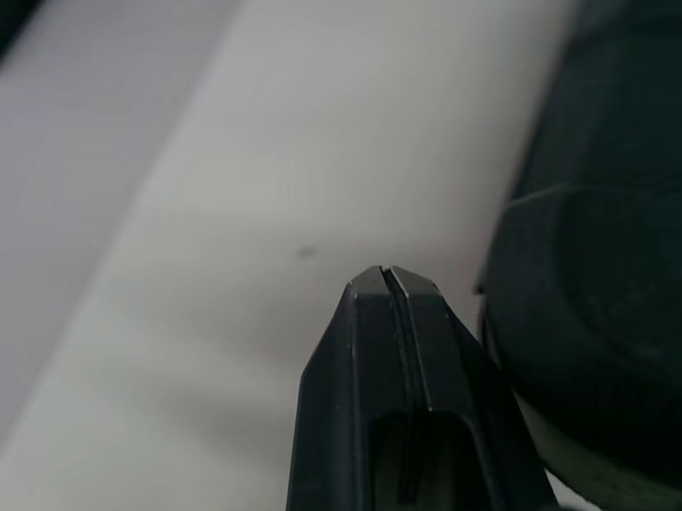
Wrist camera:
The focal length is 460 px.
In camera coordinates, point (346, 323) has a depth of 0.070 meters.
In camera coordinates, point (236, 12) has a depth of 0.222 meters.
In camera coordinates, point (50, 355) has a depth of 0.171 meters.
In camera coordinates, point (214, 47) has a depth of 0.217 meters.
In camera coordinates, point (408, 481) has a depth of 0.062 meters.
